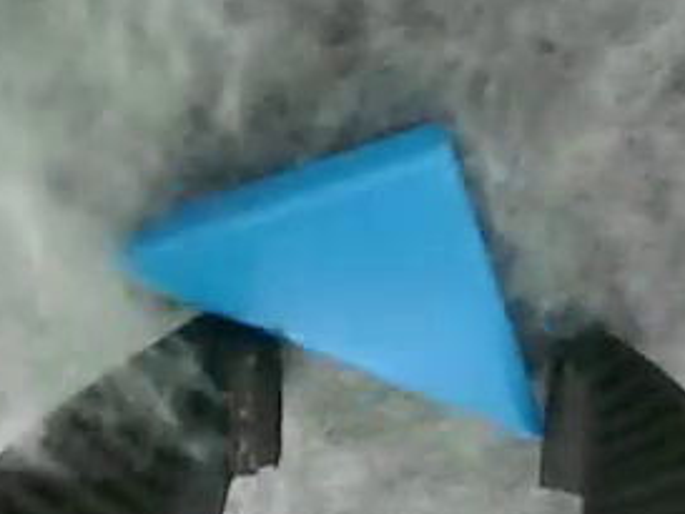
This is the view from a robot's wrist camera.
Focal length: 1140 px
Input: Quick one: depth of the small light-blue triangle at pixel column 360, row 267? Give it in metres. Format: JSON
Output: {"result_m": 0.11}
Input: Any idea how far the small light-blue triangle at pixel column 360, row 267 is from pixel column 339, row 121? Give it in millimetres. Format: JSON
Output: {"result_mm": 15}
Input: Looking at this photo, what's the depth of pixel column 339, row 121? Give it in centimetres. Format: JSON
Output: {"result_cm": 11}
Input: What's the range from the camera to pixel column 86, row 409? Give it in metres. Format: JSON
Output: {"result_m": 0.11}
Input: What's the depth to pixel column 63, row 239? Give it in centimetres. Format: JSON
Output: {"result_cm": 12}
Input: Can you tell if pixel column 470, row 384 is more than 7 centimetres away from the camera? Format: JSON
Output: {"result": true}
